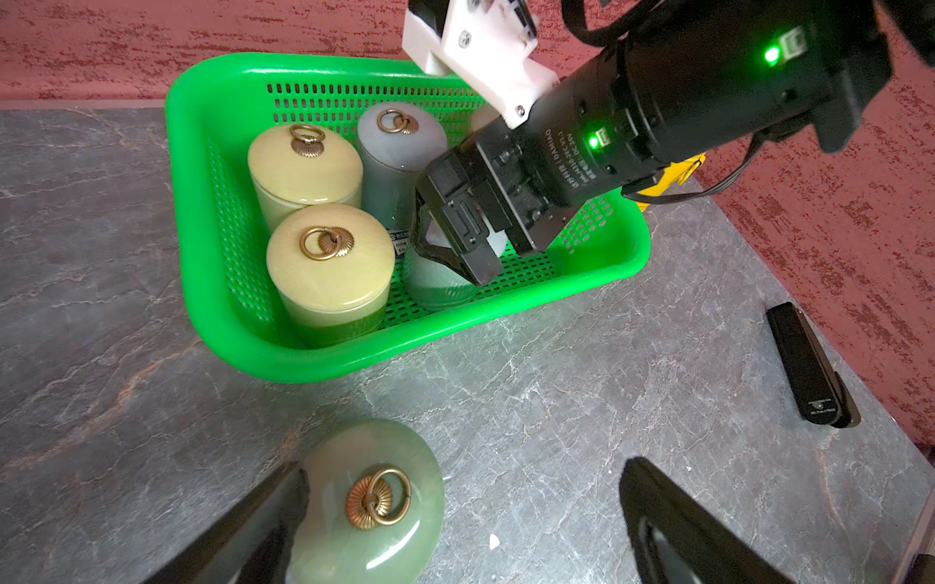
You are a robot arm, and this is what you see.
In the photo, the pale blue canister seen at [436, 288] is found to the left of the gripper.
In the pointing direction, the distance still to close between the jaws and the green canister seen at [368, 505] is 3.4 cm.
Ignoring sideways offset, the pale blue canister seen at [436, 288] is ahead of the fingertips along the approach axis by 18.8 cm.
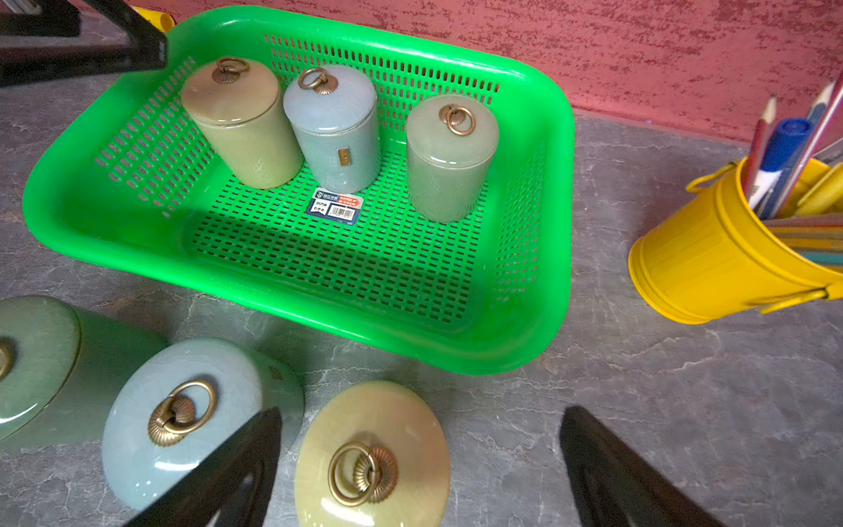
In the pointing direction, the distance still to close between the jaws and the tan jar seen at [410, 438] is 3.6 cm.
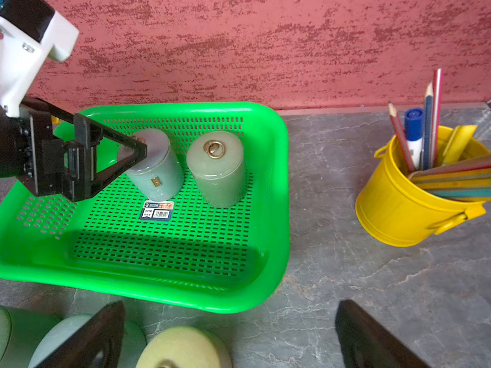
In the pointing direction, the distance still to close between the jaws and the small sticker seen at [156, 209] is 25.7 cm.
